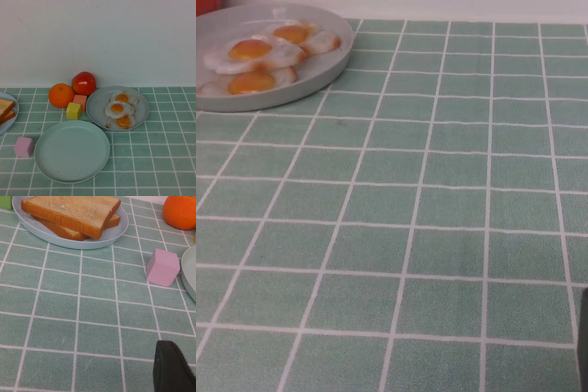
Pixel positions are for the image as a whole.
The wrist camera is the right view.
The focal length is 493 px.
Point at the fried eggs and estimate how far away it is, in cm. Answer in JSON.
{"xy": [247, 51], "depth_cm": 44.9}
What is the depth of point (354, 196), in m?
0.339
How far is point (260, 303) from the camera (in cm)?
27.6
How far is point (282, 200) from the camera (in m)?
0.336
